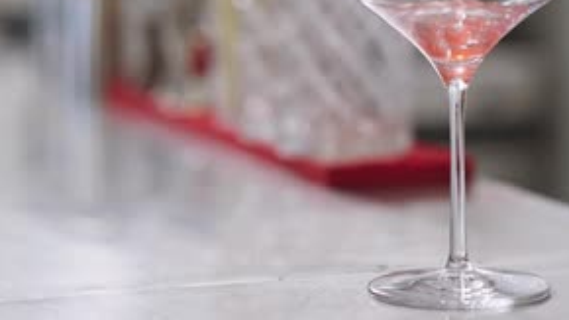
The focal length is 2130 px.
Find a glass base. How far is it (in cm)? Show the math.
Pixel: (460, 289)
Opposite edges: (367, 287), (550, 289)
Size in pixels = √((550 - 367)² + (289 - 287)²) = 183 px
Actual size ≈ 7.6 cm
Distance = focal length × actual size / size in pixels = 2130 × 7.6 / 183 = 88.5 cm
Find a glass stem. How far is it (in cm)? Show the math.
Pixel: (458, 175)
Opposite edges: (456, 81), (458, 267)
Size in pixels = √((458 - 456)² + (267 - 81)²) = 186 px
Actual size ≈ 7.8 cm
Distance = focal length × actual size / size in pixels = 2130 × 7.8 / 186 = 89.3 cm
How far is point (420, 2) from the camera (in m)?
0.883
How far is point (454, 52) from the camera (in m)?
0.891
